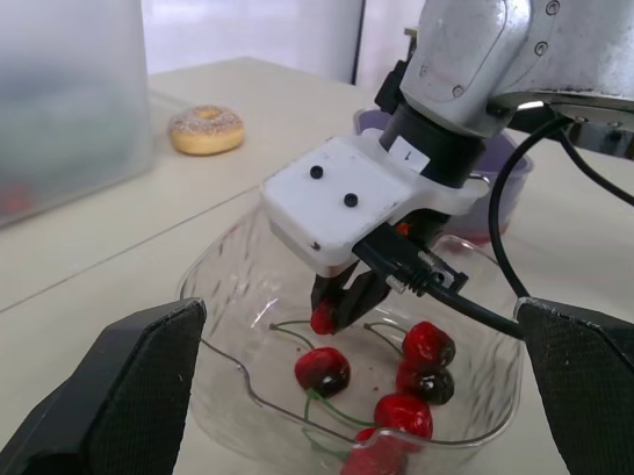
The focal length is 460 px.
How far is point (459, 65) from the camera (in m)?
0.177
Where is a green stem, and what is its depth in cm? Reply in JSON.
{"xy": [274, 328], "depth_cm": 29.4}
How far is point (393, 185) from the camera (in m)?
0.181
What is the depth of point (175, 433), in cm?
8.1
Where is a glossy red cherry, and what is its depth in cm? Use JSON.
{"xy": [323, 368], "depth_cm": 25.3}
